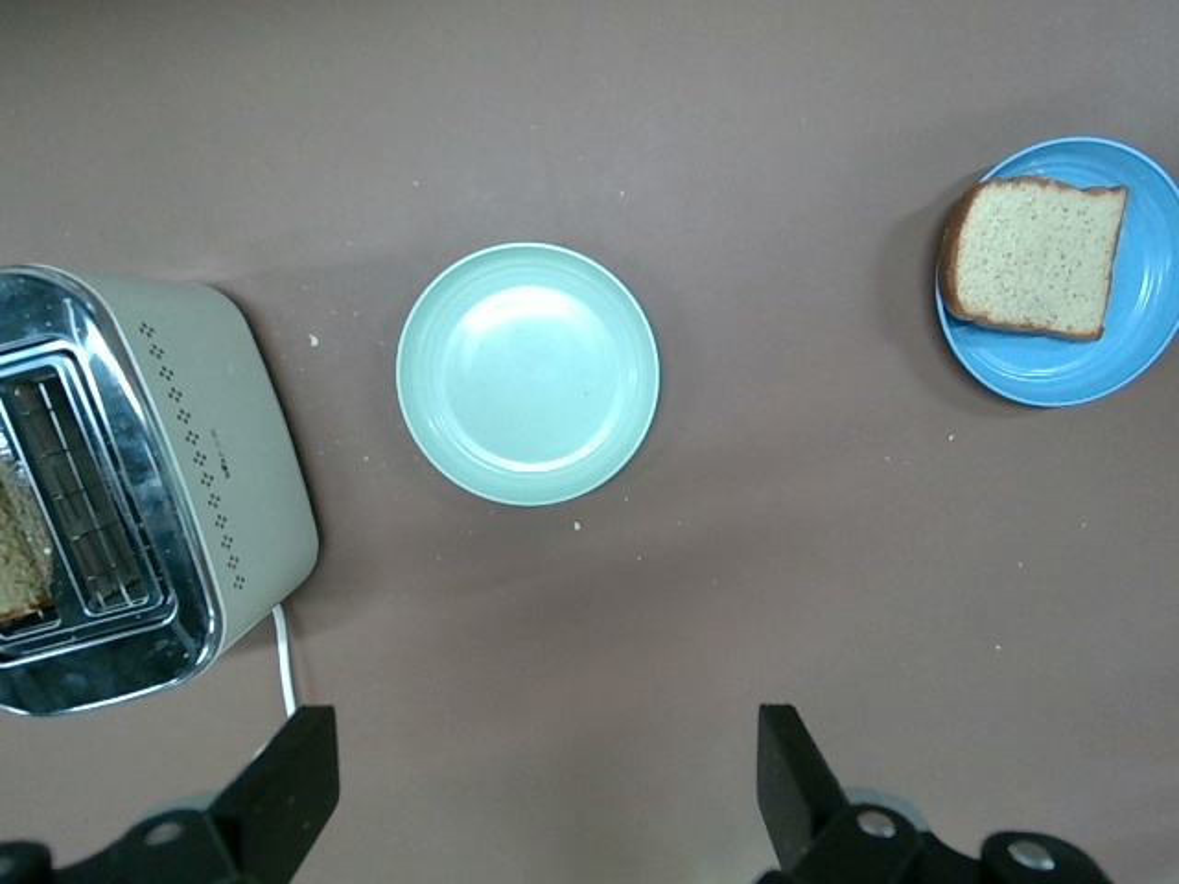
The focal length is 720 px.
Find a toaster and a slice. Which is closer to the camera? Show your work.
Toaster: pixel (157, 525), depth ≈ 39.6 cm
Slice: pixel (1028, 244), depth ≈ 51.5 cm
Comparison: 39.6 < 51.5
Closer to the camera: toaster
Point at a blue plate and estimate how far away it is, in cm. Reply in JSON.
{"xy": [1034, 369], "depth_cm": 55.9}
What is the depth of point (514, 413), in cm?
56.4
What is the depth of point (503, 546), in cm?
58.9
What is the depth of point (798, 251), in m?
0.552
